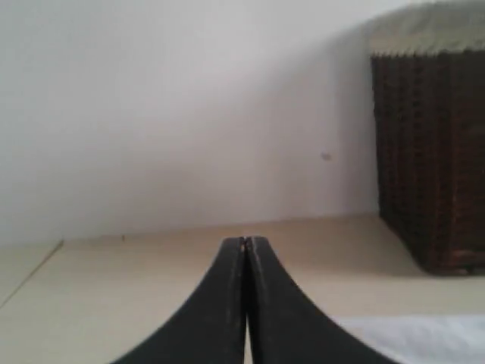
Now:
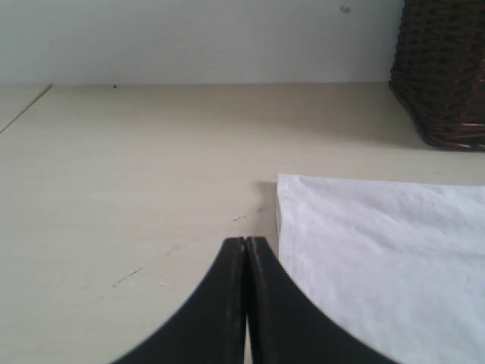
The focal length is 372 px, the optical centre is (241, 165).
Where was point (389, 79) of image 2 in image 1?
[379, 209]
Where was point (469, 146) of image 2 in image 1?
[465, 271]
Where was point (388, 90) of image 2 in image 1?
[379, 220]
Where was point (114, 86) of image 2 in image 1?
[123, 236]
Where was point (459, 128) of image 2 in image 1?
[450, 256]
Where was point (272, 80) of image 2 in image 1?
[270, 219]
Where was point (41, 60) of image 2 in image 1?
[57, 218]
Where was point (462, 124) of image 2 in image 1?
[452, 252]
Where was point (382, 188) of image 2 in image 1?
[388, 324]
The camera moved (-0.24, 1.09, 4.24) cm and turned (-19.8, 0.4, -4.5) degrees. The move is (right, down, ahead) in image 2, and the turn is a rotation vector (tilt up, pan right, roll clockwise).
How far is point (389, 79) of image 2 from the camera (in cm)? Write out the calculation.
In image 1: (379, 209)
Lens distortion: small
Corrected for the turn = (379, 209) rotated by (19.8, -0.4, 4.5) degrees = (379, 90)
Disparity in y = 90 - 79 = 11 px
Pixels from centre = 90 - 165 = -75 px
Depth = (focal length * move down - pixels from centre * move ahead) / disparity = (372 * 1.09 - (-75) * 4.24) / 11 = (405.48 - (-318)) / 11 = 723.48 / 11 = 65.8 cm
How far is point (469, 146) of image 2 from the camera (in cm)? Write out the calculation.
In image 1: (465, 271)
Lens distortion: small
Corrected for the turn = (465, 271) rotated by (19.8, -0.4, 4.5) degrees = (448, 156)
Disparity in x = 448 - 469 = -21 px
Pixels from centre = 448 - 241 = 207 px
Depth = (focal length * move right - pixels from centre * move ahead) / disparity = (372 * (-0.24) - 207 * 4.24) / (-21) = (-89.28 - 877.68) / (-21) = -966.96 / (-21) = 46.0 cm
